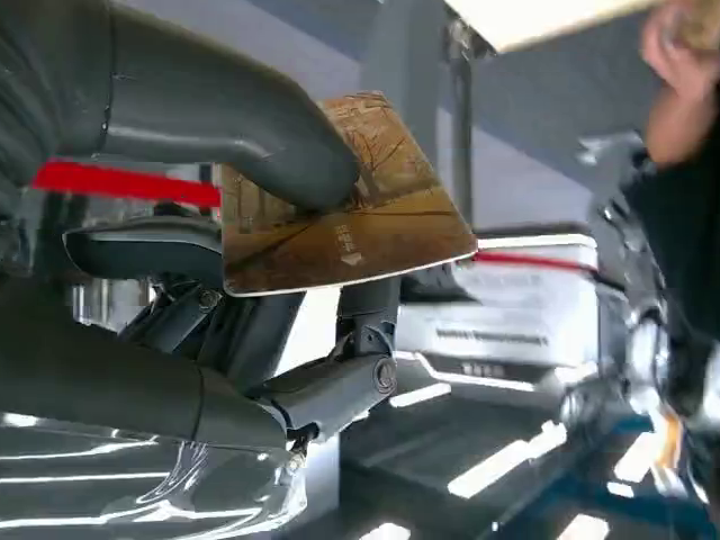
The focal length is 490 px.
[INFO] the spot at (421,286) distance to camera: 1.27 m
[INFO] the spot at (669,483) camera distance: 1.72 m
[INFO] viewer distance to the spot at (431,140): 1.41 m
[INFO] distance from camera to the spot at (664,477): 1.73 m
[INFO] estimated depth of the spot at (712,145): 0.73 m
